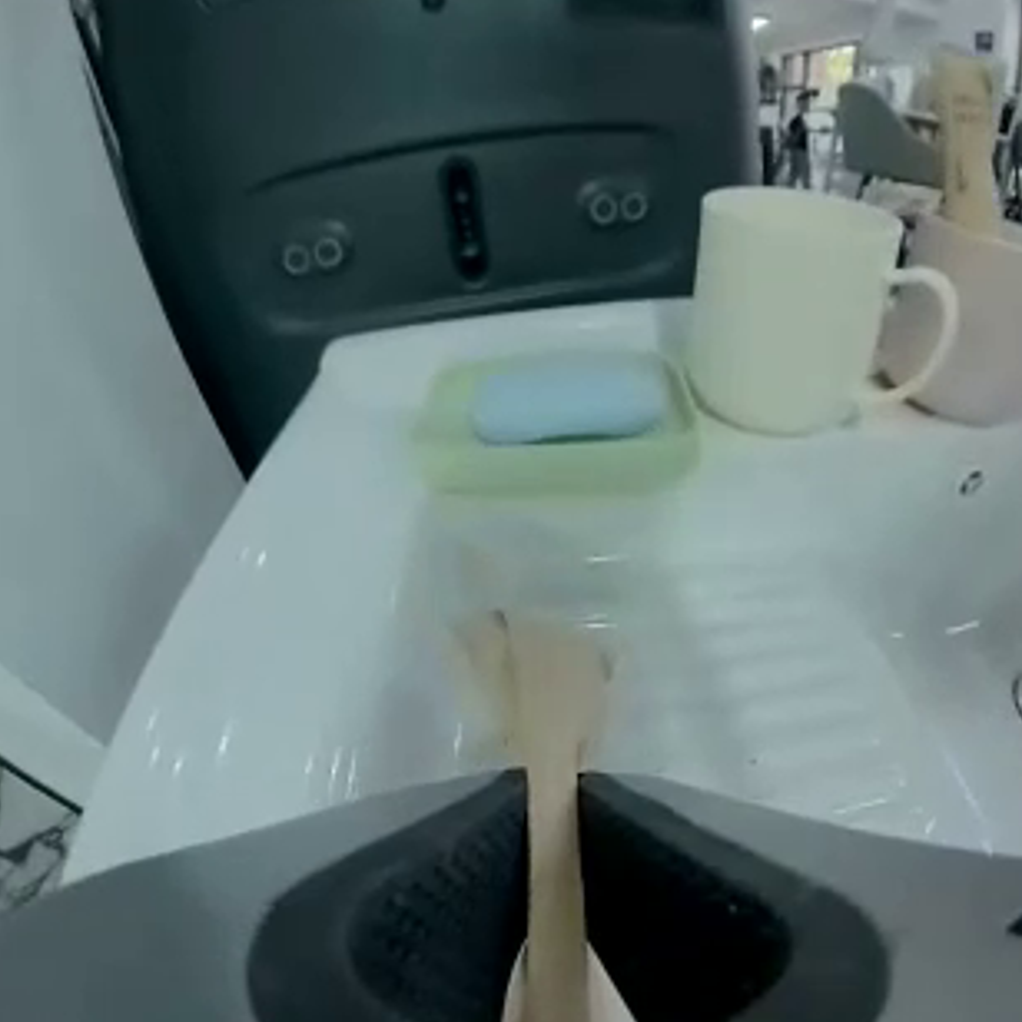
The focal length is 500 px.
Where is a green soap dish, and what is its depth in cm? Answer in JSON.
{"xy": [456, 459], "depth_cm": 19.5}
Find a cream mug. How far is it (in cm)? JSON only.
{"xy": [794, 270], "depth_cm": 16.3}
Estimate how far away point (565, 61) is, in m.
0.271
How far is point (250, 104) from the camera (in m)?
0.251
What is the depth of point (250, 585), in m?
0.150
